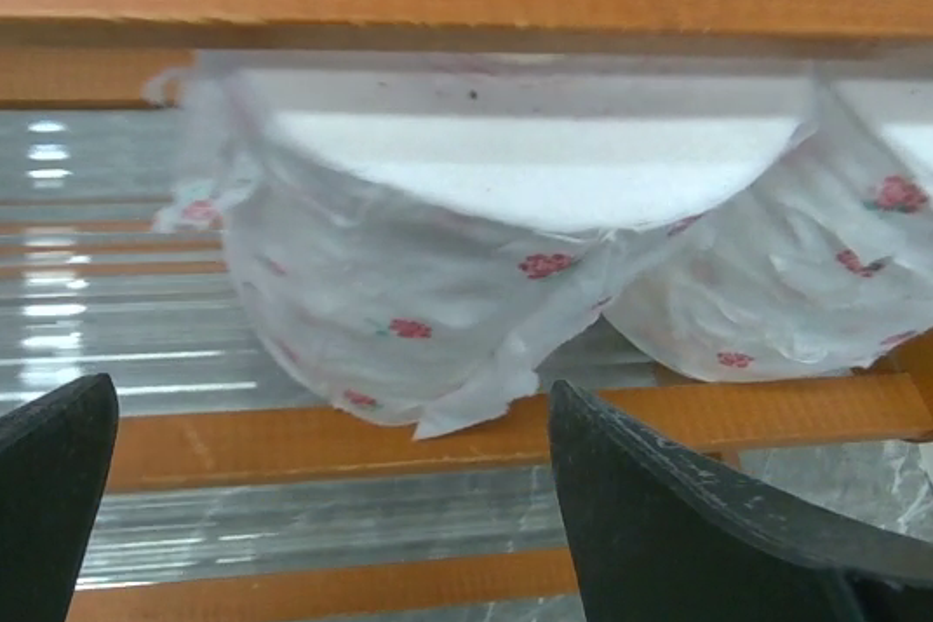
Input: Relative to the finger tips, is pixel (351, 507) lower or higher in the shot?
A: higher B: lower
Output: B
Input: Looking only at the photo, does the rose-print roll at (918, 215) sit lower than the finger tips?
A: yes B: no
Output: B
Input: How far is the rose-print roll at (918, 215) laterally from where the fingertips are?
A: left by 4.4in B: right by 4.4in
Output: B
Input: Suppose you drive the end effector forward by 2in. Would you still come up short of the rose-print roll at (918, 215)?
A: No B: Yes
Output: A
